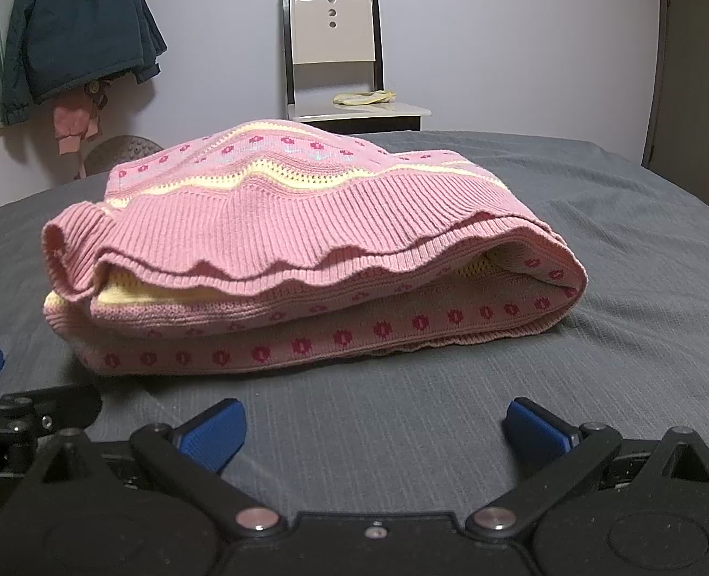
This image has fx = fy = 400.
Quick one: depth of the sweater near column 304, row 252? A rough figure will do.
It's roughly 130 mm from the lens.
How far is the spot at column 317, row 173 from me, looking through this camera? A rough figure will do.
Around 165 mm.
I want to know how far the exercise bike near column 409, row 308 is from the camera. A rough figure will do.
I can't see the exercise bike here.
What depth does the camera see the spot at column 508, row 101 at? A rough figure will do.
The depth is 1482 mm.
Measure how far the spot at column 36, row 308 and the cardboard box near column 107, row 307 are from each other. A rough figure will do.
I can't answer that: there isn't a cardboard box in the photo.
